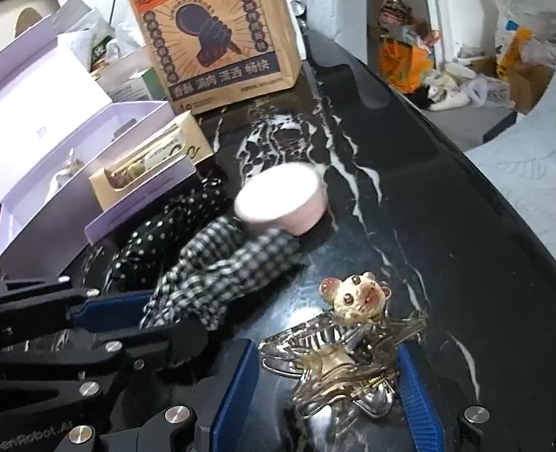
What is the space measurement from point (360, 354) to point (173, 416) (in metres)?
0.06

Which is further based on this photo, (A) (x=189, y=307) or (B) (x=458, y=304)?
(A) (x=189, y=307)

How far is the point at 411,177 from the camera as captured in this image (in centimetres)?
20.1

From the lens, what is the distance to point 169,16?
0.33 m

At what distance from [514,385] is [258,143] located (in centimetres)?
26.3

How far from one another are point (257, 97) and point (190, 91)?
83mm

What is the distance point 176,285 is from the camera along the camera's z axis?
0.17 metres

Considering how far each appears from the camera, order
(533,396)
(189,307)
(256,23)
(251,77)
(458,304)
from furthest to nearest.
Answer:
(251,77) → (256,23) → (189,307) → (458,304) → (533,396)

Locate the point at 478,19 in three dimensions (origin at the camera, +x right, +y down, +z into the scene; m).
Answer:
(1.133, -1.288, 1.533)

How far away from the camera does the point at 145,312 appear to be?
16.3 cm

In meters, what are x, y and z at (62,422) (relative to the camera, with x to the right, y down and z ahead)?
(-0.071, 0.058, 0.079)

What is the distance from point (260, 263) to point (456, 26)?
2.13m

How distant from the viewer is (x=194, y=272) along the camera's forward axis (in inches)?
6.71

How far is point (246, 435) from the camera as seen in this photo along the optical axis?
12.4 centimetres

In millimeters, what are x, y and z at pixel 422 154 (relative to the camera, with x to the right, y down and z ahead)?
(95, -50, 213)

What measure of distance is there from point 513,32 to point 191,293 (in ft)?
6.73

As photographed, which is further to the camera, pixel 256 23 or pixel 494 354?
pixel 256 23

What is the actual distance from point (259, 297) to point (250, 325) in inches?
0.63

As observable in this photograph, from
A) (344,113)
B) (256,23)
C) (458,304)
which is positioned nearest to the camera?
(458,304)

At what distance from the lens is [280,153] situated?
0.891 ft

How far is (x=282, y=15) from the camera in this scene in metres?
0.33

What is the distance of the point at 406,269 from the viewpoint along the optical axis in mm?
155

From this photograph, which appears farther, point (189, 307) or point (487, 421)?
point (189, 307)
